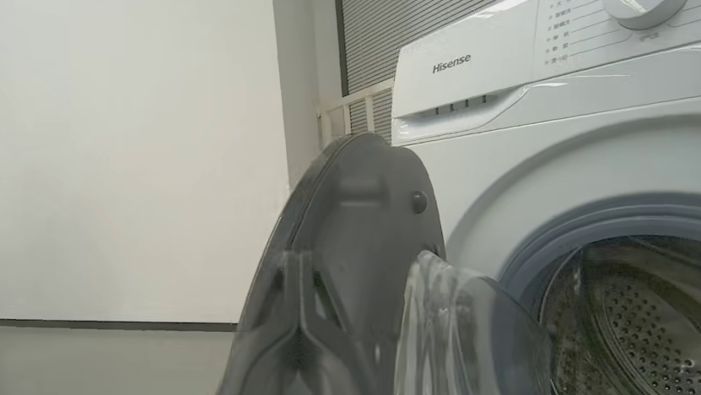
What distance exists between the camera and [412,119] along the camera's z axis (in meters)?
0.515

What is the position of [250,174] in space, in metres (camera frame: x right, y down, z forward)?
(-0.366, -0.085, 1.477)

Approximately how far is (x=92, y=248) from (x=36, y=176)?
409mm

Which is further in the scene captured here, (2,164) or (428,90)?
(2,164)

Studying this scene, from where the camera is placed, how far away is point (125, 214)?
159.0 cm

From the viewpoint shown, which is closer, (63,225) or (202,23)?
(202,23)

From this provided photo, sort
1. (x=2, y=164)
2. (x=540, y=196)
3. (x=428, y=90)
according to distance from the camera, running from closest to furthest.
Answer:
1. (x=540, y=196)
2. (x=428, y=90)
3. (x=2, y=164)

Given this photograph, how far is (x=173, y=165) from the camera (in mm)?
1525

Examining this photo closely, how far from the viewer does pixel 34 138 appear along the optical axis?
5.194 ft

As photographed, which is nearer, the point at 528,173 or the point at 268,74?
the point at 528,173

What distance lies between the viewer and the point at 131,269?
162.9cm

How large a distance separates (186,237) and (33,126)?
2.772ft

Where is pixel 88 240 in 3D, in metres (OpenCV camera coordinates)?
(-1.124, 0.190, 1.630)

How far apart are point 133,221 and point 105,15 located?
81.9cm

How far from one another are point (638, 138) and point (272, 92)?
1228 mm

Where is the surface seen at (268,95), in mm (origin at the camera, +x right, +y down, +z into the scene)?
(-287, -360, 1430)

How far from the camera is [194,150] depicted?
4.929 feet

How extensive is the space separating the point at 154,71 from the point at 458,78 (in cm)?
135.4

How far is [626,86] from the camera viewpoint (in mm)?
345

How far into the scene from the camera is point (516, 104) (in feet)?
1.363

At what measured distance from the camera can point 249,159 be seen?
1.469m

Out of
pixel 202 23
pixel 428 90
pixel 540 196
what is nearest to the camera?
pixel 540 196

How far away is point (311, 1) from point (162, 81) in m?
0.673
